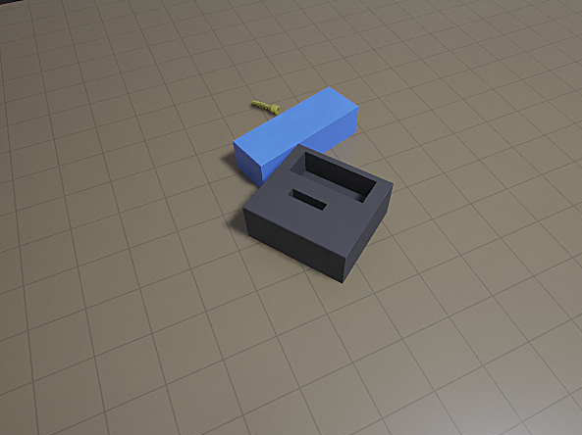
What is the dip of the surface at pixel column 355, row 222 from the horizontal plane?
0°.
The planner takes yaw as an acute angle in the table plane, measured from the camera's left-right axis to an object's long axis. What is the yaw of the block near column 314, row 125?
40°.
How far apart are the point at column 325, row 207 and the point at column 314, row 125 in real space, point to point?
3.7 inches.
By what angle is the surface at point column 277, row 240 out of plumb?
0°.
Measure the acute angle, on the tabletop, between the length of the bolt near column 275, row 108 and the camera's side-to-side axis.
27°.
